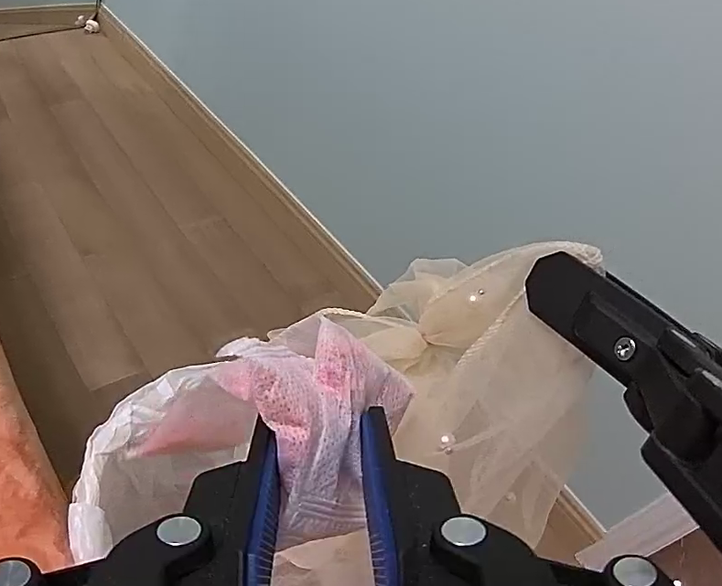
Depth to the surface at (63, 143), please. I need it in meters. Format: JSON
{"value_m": 1.270}

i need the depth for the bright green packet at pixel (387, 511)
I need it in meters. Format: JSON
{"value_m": null}

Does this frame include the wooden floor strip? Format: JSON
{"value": true}

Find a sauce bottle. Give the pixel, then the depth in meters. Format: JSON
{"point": null, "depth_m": null}

